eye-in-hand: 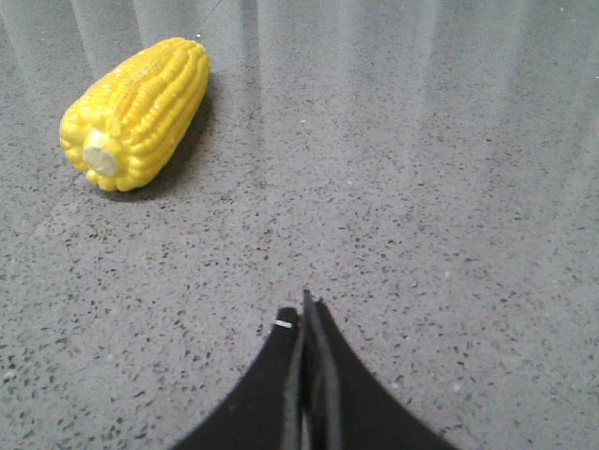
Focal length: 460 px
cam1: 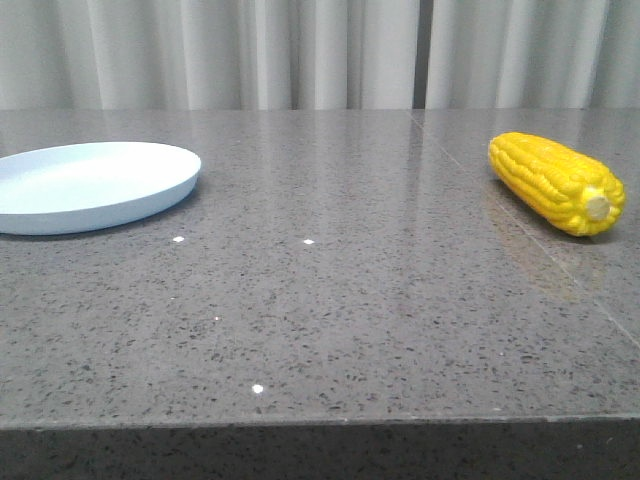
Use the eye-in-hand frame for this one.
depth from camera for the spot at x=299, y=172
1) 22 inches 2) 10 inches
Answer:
2
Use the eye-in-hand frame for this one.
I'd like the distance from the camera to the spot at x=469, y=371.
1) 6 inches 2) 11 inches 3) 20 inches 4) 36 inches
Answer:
1
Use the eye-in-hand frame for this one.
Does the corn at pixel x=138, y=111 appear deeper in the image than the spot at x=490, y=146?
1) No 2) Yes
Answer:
1
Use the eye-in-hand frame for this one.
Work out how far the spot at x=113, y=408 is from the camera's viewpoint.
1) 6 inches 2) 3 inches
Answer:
1
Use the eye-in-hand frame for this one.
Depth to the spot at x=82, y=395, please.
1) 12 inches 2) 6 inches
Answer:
2
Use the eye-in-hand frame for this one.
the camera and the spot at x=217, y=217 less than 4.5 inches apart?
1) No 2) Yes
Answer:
1
